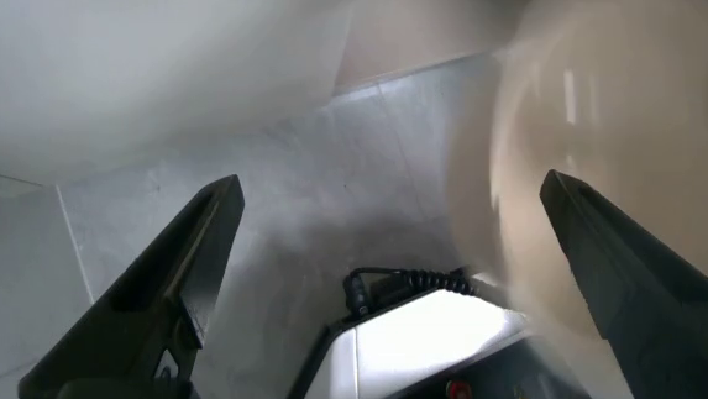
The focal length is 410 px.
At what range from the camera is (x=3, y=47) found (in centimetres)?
25.2

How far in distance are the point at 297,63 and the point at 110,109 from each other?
0.603ft

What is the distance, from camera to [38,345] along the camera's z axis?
18.74 inches

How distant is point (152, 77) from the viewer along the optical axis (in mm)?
349

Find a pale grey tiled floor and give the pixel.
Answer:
(304,174)

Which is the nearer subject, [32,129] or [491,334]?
[32,129]

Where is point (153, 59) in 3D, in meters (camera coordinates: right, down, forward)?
(-0.159, -0.111, 0.323)

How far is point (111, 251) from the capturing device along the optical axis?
62.7 cm

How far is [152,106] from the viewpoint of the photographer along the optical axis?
1.326ft

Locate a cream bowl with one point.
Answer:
(588,163)

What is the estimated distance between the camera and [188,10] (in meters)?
0.280

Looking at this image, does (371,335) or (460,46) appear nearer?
(371,335)

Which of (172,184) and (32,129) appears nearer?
(32,129)

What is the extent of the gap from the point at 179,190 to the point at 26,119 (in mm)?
317

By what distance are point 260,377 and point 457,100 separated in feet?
1.960

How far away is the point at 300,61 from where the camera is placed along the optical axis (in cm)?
42.5

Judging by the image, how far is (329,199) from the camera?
694mm

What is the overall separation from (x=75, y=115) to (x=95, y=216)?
1.046 feet

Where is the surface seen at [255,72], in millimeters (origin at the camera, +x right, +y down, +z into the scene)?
(-100, -129, 412)
